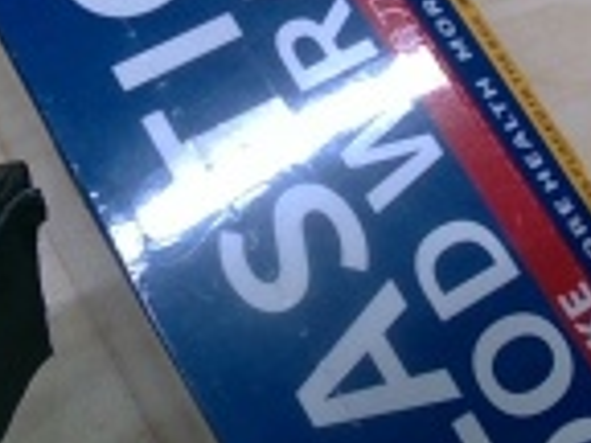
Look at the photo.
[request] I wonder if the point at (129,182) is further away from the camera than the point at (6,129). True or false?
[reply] False
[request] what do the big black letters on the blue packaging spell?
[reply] the big letters aren't black, they're white, and only parts of the words are in view.
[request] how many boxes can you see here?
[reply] there's just one box in view.
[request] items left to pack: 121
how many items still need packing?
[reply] there are 121 items left to pack.
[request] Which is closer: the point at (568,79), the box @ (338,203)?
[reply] The box @ (338,203)
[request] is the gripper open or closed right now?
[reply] can't tell from this view
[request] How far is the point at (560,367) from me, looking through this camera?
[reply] 8.6 centimeters
